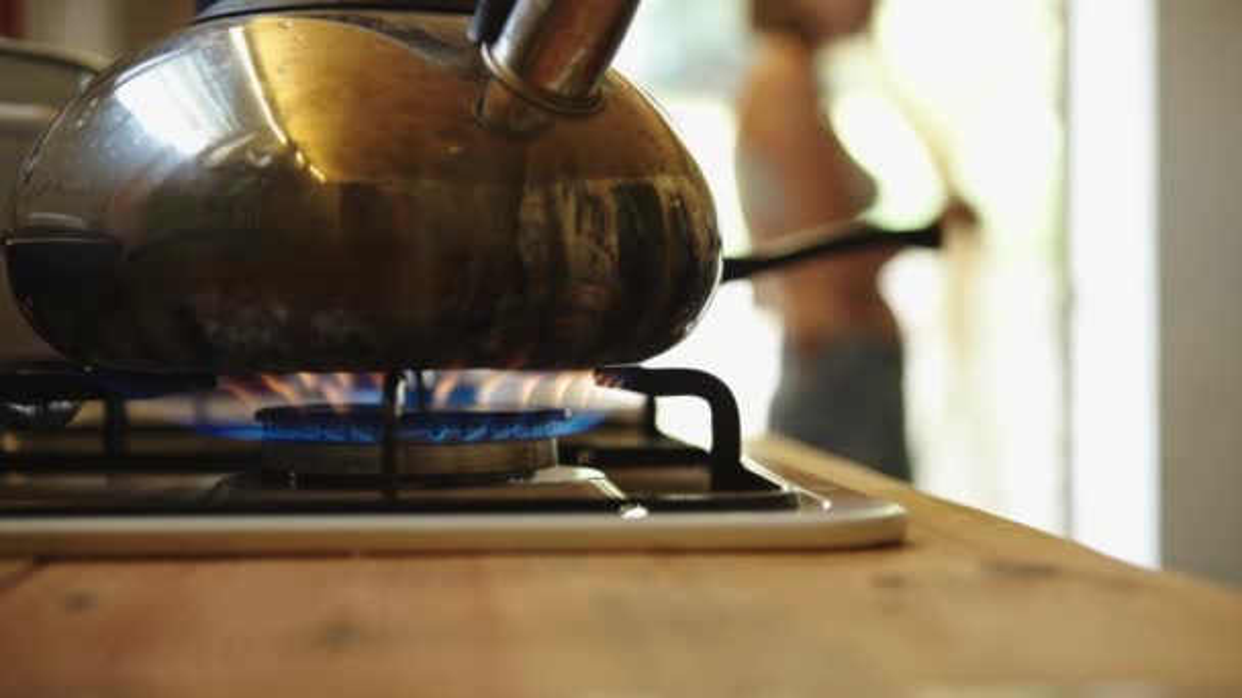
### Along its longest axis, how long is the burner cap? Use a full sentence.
The object referred to as the burner cap is roughly 0.093 m long.

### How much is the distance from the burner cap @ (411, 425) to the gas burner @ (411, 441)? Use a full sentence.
Going straight from the burner cap @ (411, 425) to the gas burner @ (411, 441) covers 0.018 m.

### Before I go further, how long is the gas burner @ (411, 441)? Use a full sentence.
The longest measurement of the gas burner @ (411, 441) is around 0.087 m.

